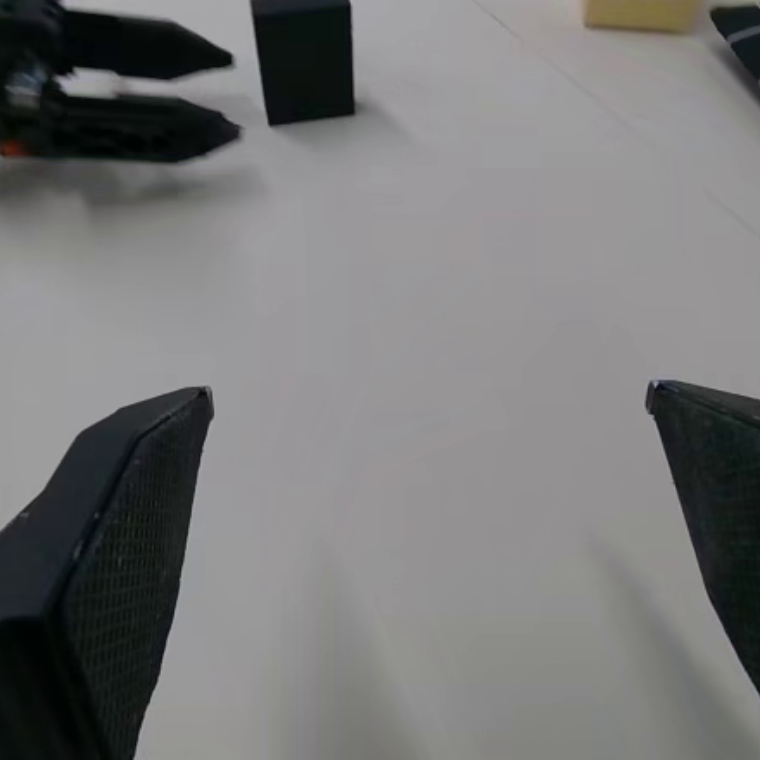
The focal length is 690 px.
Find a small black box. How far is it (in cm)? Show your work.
Location: (304, 30)
Opposite edges: (260, 62), (351, 51)
Size in the image = sqrt((351 - 260)^2 + (62 - 51)^2) = 92 px
True size: about 4.2 cm
Distance = focal length * true size / size in the image = 690 * 4.2 / 92 = 31.5 cm
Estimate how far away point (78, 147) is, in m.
0.280
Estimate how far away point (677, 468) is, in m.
0.095
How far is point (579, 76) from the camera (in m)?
0.367
